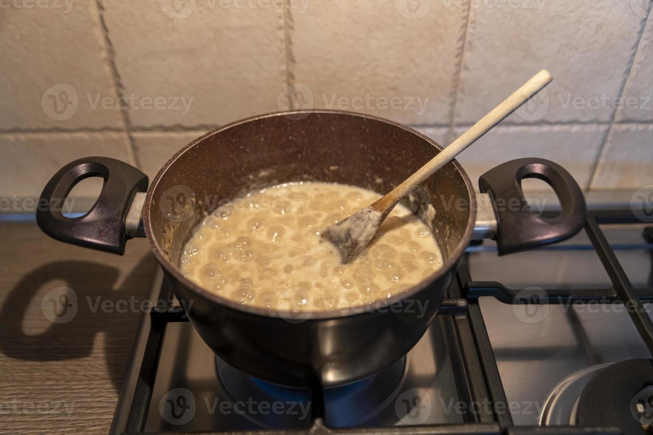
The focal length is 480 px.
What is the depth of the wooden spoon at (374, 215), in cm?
72.6
